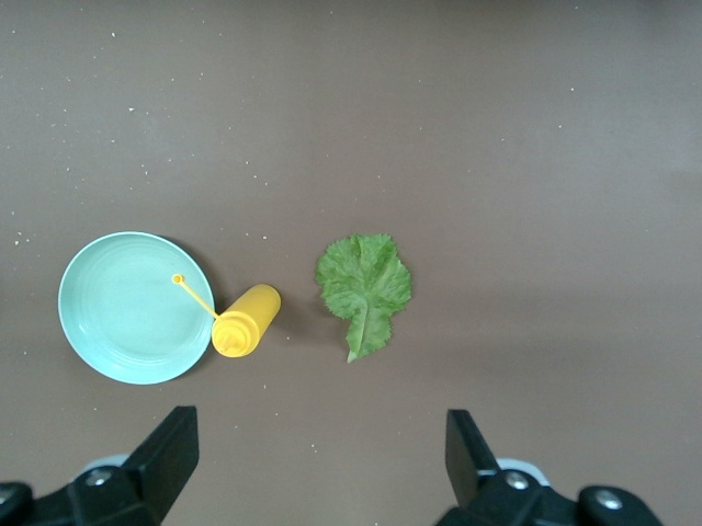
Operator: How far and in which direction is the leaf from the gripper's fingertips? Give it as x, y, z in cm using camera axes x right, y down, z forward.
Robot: (2.5, -4.1, 37.7)
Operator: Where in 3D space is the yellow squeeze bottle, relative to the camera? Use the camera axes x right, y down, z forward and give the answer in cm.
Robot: (-10.9, 6.1, 40.6)
